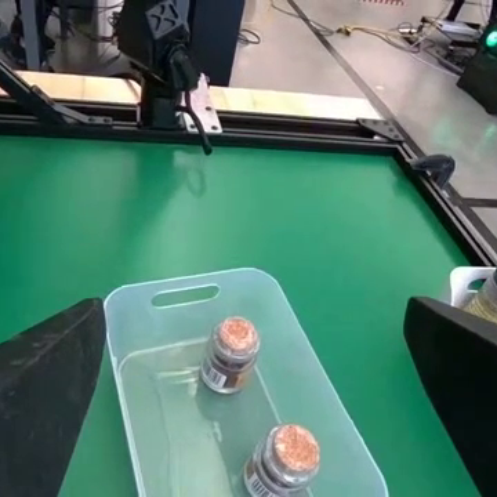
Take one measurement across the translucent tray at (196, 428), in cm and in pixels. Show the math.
True size ≈ 16.1 cm
Opposite edges: (122, 411), (327, 380)
Apparent size = √((327 − 122)² + (411 − 380)²) = 207 px
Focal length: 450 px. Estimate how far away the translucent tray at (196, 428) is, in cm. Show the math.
Depth = focal length × true size / apparent size = 450 × 16.1 / 207 = 35.0 cm
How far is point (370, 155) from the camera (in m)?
0.703
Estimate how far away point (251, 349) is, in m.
0.344
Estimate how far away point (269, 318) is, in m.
0.372
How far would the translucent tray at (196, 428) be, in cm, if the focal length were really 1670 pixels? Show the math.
Depth = focal length × true size / apparent size = 1670 × 16.1 / 207 = 129.9 cm
